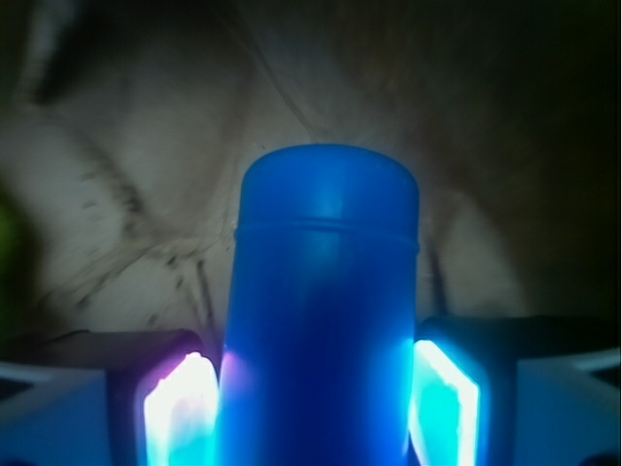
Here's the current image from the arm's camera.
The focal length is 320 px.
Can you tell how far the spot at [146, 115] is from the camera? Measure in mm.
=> ~94 millimetres
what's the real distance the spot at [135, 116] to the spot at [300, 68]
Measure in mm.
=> ~53 millimetres
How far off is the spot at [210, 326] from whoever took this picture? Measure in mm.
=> ~92 millimetres
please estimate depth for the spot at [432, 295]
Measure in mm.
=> ~103 millimetres
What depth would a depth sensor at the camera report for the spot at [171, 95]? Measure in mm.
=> ~94 millimetres
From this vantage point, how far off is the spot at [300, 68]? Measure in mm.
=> ~99 millimetres
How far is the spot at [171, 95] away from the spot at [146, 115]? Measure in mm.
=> ~10 millimetres
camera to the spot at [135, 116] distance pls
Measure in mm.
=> ~94 millimetres
